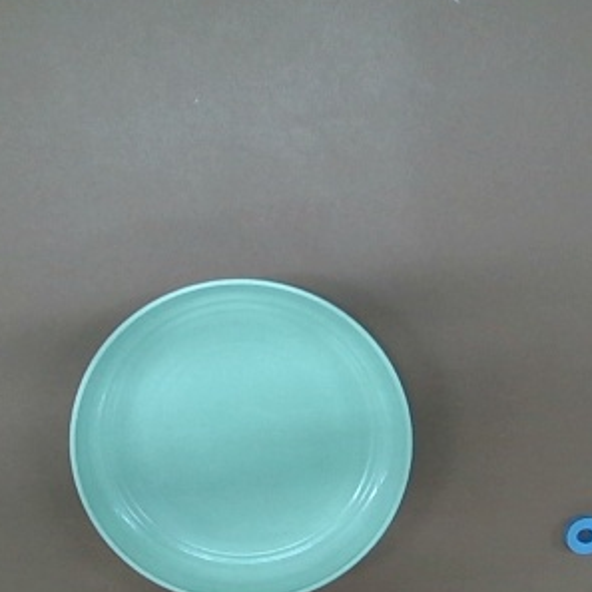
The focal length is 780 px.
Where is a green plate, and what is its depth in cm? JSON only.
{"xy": [240, 429], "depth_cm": 46.7}
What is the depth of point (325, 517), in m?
0.479
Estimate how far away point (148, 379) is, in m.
0.456
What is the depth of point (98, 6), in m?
0.410
